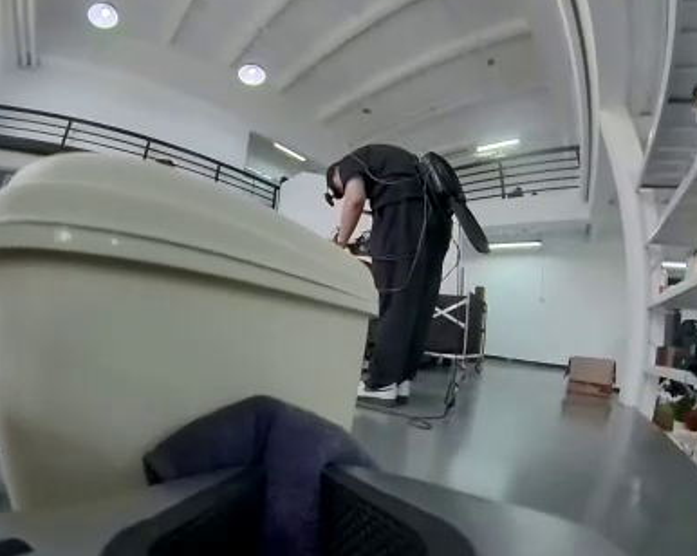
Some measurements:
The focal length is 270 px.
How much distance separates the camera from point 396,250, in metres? 1.322
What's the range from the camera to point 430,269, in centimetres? 140.9
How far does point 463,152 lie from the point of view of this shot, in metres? 7.178
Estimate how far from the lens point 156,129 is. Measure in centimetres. 427.8
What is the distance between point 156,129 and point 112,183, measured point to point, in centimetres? 624.5
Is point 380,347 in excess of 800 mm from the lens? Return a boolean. true
